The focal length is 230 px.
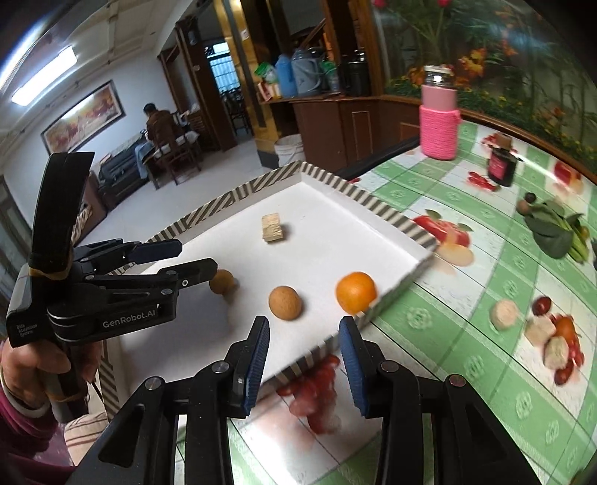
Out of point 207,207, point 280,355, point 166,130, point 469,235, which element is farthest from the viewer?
point 166,130

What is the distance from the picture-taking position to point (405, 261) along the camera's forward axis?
0.21 meters

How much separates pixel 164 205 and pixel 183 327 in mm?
2764

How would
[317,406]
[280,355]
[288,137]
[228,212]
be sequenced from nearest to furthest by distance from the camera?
1. [317,406]
2. [280,355]
3. [228,212]
4. [288,137]

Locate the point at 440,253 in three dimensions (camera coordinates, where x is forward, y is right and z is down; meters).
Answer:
(0.216, 0.151, -0.013)

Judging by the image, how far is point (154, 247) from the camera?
0.19 meters

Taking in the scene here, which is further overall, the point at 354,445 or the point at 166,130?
the point at 166,130

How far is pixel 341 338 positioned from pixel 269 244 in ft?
0.55

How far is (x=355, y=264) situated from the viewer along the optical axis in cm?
22.1

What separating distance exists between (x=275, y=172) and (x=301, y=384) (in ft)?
0.85

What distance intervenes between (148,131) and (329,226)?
3.31m

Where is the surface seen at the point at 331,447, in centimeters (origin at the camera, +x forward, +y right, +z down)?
(12.3, 2.2, 12.8)

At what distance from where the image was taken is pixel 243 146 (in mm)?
3127

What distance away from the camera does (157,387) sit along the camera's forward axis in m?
0.06

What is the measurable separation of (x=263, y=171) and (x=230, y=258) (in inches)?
88.85

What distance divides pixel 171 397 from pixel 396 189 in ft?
1.13

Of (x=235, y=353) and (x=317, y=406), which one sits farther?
(x=317, y=406)

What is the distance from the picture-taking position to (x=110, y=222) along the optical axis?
2.69 m

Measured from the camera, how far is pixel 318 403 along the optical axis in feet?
0.49

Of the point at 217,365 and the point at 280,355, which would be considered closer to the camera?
the point at 217,365

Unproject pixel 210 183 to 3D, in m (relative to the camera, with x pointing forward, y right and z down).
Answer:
(2.389, -1.035, -0.944)

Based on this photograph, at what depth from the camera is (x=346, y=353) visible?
0.322ft

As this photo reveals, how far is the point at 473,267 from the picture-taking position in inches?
7.62
